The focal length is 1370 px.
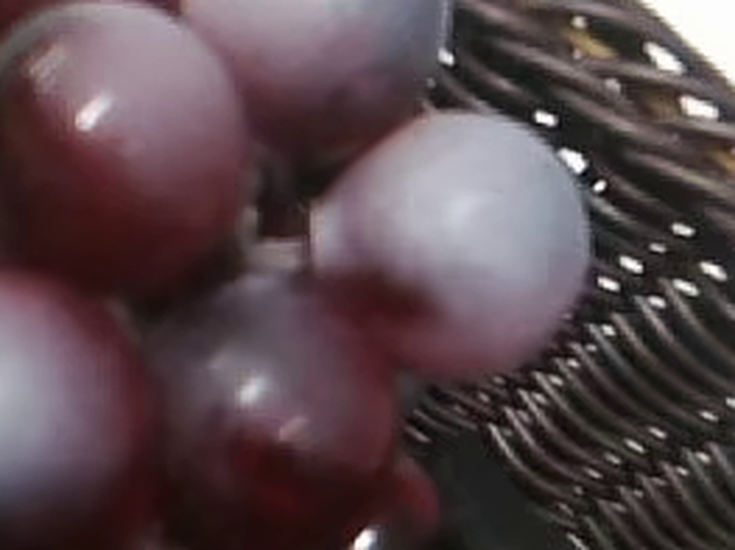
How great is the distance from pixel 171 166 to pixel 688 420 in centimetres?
14.0

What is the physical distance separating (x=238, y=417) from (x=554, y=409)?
0.489 ft

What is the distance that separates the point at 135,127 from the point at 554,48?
0.101 m

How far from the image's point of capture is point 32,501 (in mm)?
80

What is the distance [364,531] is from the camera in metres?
0.100

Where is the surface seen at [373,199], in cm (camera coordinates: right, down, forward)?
(0.0, -0.5, 9.8)

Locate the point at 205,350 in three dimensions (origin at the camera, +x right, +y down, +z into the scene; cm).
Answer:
(-1.1, 0.5, 9.0)

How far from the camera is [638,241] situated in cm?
19.5

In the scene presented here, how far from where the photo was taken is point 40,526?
0.081 m

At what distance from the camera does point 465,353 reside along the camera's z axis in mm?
100

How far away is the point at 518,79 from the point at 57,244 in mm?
106

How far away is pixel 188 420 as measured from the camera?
89 mm

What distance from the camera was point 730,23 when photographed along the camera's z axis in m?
0.285

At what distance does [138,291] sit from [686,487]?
0.491 ft

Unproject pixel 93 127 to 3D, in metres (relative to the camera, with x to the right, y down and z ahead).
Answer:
(-0.017, -0.009, 0.084)

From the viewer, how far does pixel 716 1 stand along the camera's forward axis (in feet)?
0.939

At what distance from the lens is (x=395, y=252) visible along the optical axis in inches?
3.81
